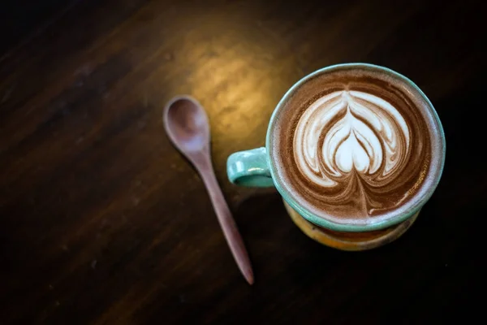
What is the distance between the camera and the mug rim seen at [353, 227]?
The depth is 15.0 in.
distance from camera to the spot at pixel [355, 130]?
Maybe 15.8 in.
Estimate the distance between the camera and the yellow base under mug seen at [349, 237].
The depth is 17.3 in.
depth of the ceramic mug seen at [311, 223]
Around 17.3 in.
